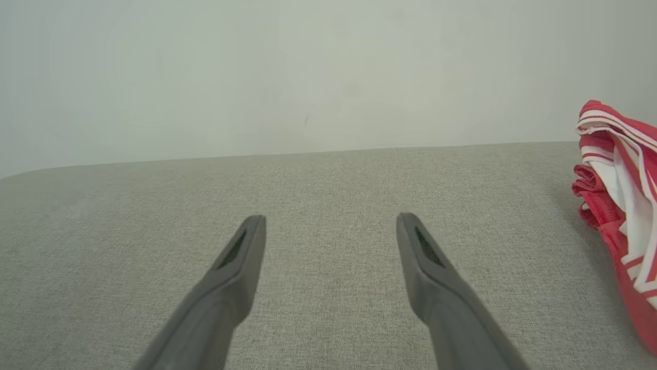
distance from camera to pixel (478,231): 271 mm.
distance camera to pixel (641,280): 163 mm.
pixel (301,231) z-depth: 296 mm.
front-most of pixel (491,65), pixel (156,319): Pixel (156,319).
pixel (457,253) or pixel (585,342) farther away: Pixel (457,253).
